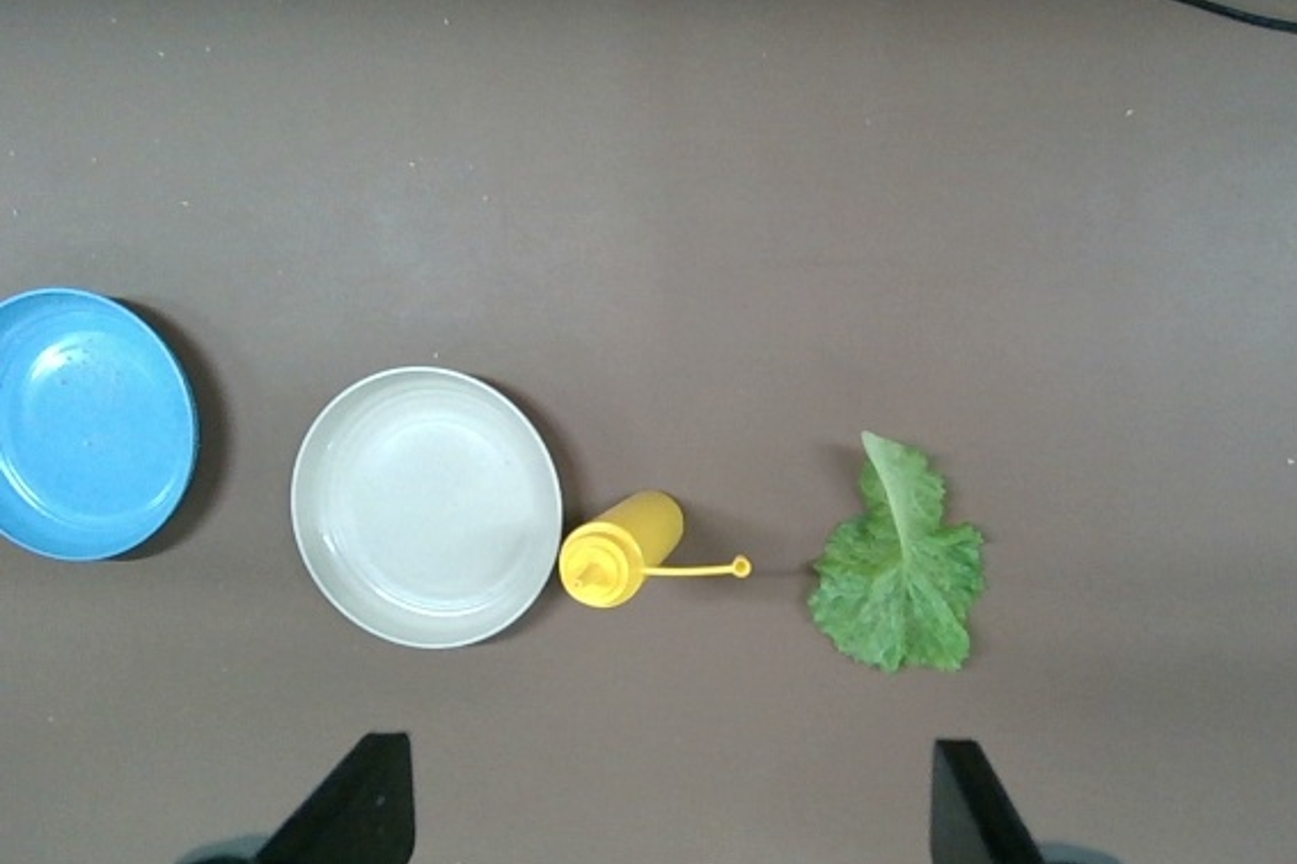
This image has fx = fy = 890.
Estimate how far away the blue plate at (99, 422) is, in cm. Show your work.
Real size ≈ 19.0 cm
Opposite edges: (98, 296), (98, 558)
Size in the image = 558 − 296 = 262 px
Depth = focal length × real size ÷ size in the image = 890 × 19.0 ÷ 262 = 64.5 cm
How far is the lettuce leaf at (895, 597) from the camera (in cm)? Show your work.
Real size ≈ 13.9 cm
Opposite edges: (871, 666), (938, 476)
Size in the image = √((938 − 871)² + (666 − 476)²) = 201 px
Depth = focal length × real size ÷ size in the image = 890 × 13.9 ÷ 201 = 61.5 cm
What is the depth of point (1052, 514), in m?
0.597
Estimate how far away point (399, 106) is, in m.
0.617
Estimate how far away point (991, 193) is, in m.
0.583
